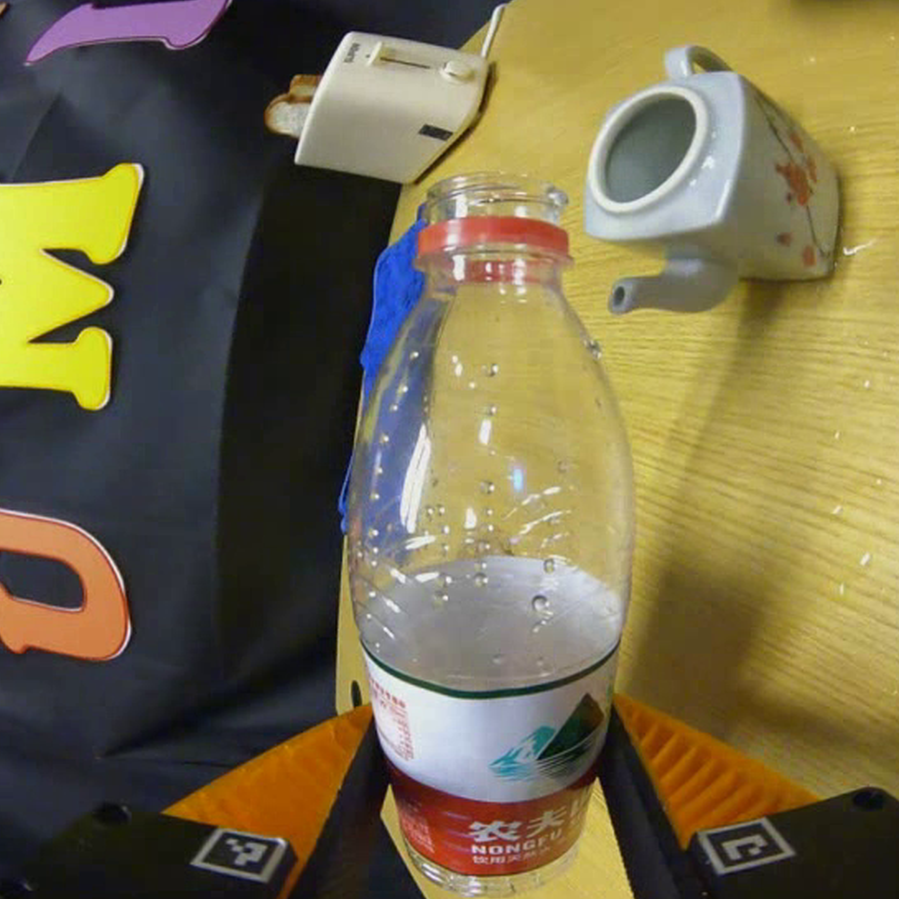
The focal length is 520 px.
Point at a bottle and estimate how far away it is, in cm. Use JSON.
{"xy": [489, 488], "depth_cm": 8.8}
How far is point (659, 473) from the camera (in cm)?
18.9
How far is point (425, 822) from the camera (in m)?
0.108
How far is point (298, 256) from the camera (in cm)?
54.9
